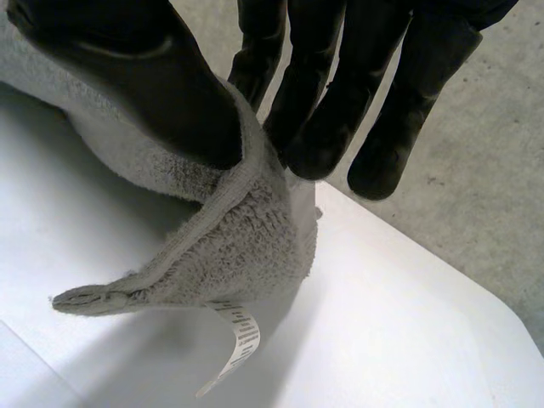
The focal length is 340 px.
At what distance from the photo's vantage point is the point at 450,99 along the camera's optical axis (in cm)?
53.5

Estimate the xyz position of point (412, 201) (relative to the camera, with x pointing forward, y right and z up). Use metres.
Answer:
(0.593, 0.255, -0.001)

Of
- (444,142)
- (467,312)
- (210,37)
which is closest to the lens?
(467,312)

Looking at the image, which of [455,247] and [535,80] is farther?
[455,247]

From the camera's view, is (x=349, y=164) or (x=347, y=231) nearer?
(x=347, y=231)

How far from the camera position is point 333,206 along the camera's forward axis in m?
0.56

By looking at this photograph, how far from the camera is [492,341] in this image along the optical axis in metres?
0.42

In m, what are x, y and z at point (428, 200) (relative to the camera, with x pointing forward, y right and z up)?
(0.583, 0.279, 0.002)

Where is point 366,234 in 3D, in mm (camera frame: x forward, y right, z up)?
(527, 154, -52)

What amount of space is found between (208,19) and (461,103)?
0.49 m

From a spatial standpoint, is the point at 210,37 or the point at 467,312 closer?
the point at 467,312

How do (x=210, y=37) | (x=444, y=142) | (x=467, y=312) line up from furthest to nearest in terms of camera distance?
(x=210, y=37)
(x=444, y=142)
(x=467, y=312)

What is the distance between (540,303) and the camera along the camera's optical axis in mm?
555

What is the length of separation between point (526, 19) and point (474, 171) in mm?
226

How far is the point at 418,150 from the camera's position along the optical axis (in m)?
0.57

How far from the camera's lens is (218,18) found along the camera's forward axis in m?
0.64

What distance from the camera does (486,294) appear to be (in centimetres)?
55.3

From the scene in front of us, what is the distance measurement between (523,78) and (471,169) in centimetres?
14.8

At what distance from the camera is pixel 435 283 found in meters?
0.49

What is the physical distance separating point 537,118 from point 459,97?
113 millimetres

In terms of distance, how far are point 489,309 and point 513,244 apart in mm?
125

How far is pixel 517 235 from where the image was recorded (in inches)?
21.43

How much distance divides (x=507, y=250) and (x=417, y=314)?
0.29 meters
